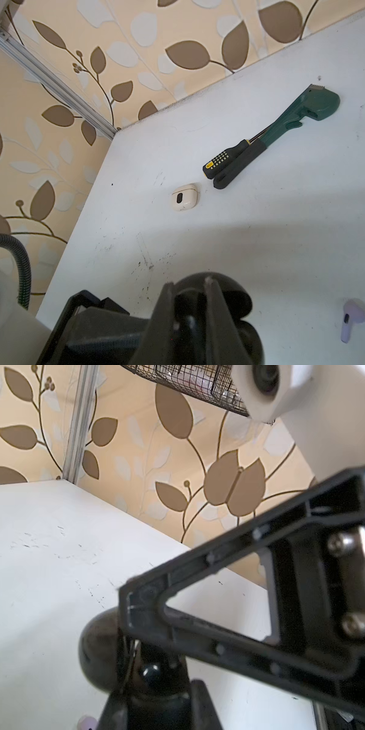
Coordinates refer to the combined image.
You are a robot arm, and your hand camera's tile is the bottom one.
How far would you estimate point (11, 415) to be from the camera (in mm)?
535

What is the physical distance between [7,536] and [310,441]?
0.453 metres

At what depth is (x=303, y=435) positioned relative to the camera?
12.2 cm

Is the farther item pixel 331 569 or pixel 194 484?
pixel 194 484

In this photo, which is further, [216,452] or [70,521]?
[216,452]

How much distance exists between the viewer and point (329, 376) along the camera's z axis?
9.8 centimetres

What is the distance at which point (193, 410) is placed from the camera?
64.2 cm

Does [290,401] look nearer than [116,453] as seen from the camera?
Yes

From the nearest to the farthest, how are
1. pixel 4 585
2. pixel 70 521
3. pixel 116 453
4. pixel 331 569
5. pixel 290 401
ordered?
pixel 331 569 → pixel 290 401 → pixel 4 585 → pixel 70 521 → pixel 116 453

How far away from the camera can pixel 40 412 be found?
23.66 inches

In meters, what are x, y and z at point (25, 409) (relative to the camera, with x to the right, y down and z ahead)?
(-0.366, -0.300, 0.561)

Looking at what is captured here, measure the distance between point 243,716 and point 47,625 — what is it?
254 millimetres

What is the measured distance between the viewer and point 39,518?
19.26 inches

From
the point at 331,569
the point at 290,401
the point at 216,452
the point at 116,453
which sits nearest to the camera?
the point at 331,569

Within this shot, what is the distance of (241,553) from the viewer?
0.077 m

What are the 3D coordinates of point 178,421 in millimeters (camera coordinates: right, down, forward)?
(-12, -302, 660)

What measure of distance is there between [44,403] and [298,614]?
2.384ft

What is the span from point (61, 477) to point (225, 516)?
50.8 cm

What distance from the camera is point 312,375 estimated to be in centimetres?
10.2

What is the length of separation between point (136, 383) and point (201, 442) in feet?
0.748

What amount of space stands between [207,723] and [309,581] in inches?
2.01

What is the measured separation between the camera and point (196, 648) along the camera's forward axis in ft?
0.245

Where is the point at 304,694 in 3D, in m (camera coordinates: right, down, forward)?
(0.034, 0.038, 0.074)
